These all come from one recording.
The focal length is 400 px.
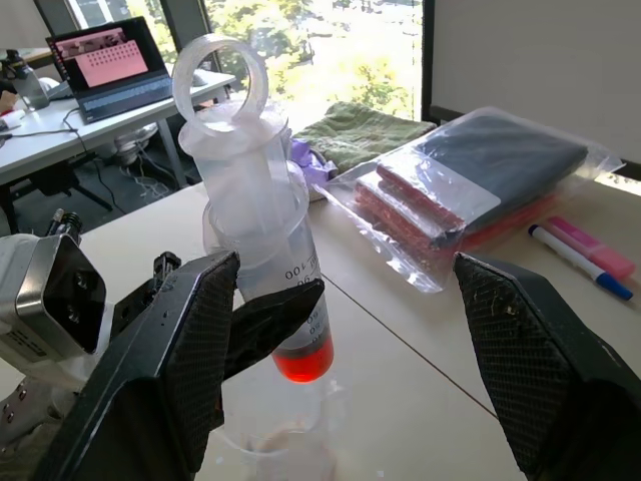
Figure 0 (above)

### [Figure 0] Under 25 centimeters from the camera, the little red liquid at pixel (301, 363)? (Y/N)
Y

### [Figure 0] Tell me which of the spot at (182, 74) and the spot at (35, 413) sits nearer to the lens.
the spot at (182, 74)

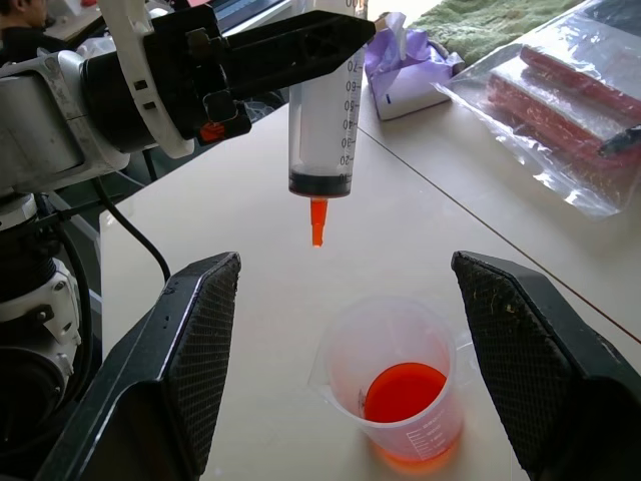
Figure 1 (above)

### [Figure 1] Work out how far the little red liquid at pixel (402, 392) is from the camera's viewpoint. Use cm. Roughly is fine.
about 26 centimeters

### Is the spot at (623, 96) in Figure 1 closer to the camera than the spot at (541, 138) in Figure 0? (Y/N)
Y

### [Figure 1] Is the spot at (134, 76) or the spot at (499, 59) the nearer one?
the spot at (134, 76)

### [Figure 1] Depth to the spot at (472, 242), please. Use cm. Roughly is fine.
about 33 centimeters

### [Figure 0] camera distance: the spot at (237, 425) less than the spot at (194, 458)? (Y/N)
N

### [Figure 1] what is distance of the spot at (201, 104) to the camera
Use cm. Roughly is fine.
about 17 centimeters

